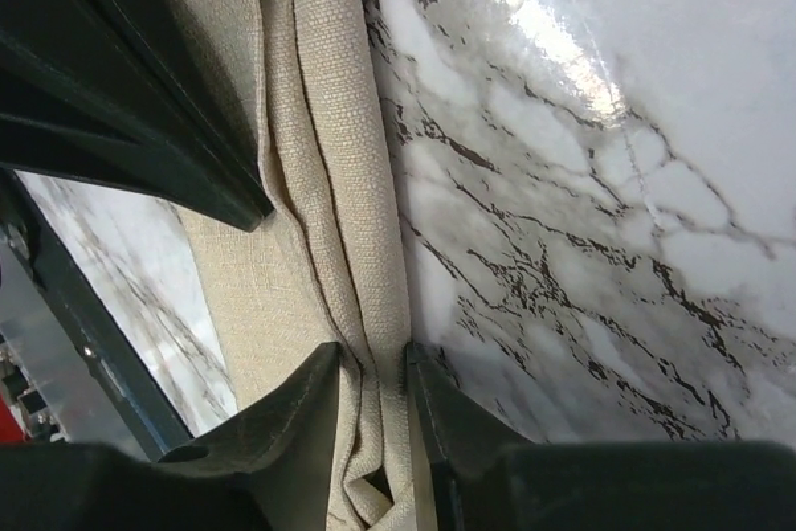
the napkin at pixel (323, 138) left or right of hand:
Left.
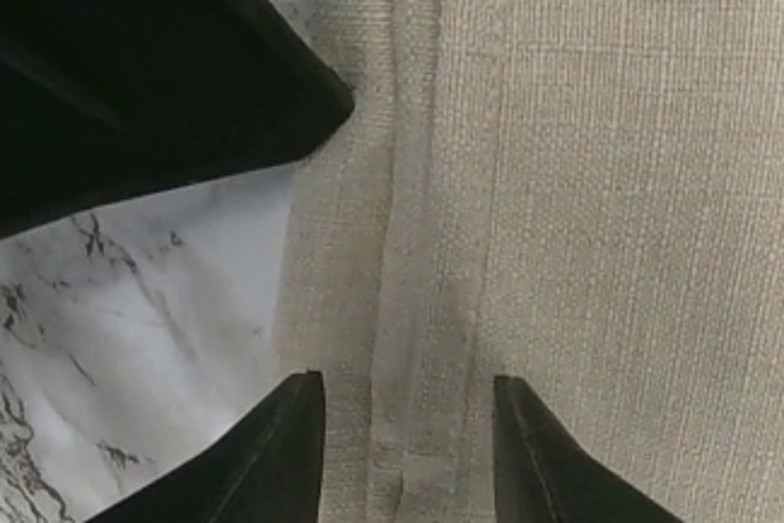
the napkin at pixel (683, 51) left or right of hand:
Right.
